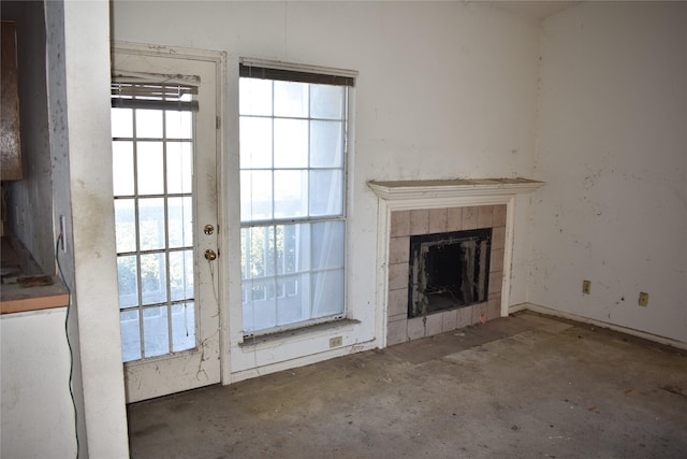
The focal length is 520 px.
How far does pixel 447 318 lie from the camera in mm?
4293

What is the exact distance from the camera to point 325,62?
3365 millimetres

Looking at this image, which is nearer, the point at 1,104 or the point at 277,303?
the point at 1,104

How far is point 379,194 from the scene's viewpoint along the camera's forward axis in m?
3.70

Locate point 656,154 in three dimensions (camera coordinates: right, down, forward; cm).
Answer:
(241, -58, 401)

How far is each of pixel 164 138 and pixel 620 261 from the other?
11.9 ft

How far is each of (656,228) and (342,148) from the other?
2.54 m

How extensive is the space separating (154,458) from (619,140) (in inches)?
158

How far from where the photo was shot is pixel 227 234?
313cm

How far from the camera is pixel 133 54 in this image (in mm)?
2738

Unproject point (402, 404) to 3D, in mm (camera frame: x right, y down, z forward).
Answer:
(344, 1030, 3064)

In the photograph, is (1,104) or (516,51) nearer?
(1,104)

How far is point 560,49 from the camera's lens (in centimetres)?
450

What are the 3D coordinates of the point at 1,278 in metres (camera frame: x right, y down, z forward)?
(-1.25, 0.18, 1.90)

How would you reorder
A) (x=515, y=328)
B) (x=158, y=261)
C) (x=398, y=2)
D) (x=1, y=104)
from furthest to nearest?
(x=515, y=328) → (x=398, y=2) → (x=158, y=261) → (x=1, y=104)

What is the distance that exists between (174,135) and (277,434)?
1720 millimetres

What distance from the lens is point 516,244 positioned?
4773 mm

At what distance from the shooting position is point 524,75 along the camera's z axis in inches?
180

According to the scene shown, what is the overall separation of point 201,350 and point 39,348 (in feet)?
5.03

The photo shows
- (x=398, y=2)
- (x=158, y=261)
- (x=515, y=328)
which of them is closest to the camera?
(x=158, y=261)

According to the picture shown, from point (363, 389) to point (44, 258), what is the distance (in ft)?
6.42

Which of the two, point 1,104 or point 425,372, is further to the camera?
point 425,372

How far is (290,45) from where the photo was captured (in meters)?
3.21
